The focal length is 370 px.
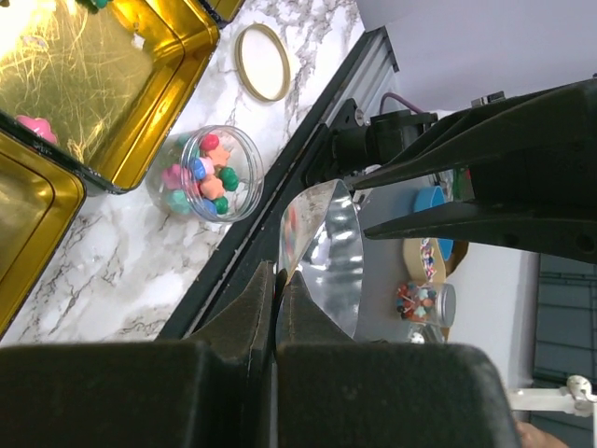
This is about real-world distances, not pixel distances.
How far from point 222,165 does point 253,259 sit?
125 millimetres

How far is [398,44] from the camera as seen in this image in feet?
2.300

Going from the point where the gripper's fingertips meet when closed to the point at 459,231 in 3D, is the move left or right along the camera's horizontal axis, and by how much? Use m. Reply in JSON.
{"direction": "right", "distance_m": 0.092}

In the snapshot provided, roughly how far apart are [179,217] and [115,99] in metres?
0.112

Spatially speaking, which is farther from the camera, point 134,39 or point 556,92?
point 134,39

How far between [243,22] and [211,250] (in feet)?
0.842

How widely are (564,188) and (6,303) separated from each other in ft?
0.996

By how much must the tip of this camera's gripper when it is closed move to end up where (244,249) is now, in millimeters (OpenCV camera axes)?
(-58, 5, 268)

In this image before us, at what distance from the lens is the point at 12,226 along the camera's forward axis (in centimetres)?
23.3

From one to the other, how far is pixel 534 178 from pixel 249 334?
6.76 inches

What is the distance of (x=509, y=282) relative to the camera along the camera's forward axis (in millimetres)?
2380

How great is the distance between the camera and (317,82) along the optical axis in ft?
1.723

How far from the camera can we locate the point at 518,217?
0.177 meters

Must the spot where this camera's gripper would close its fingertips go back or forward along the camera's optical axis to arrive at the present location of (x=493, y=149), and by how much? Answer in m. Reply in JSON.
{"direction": "forward", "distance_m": 0.023}

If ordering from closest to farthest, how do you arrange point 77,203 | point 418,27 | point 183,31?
1. point 77,203
2. point 183,31
3. point 418,27

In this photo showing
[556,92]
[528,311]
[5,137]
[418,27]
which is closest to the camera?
[556,92]

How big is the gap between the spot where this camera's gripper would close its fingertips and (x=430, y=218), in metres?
0.101

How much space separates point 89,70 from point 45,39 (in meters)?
0.030

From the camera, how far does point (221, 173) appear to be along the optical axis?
1.128ft

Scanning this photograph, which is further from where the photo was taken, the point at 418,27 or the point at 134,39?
the point at 418,27

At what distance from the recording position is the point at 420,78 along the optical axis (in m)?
0.737

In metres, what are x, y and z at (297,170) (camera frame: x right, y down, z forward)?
(-0.005, -0.078, 0.488)

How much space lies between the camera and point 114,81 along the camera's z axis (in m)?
0.285

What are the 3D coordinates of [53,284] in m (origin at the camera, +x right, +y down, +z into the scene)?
(-0.175, 0.039, 0.256)

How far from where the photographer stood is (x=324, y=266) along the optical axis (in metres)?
0.174

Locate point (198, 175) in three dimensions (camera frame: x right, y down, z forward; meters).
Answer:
(-0.087, -0.045, 0.310)
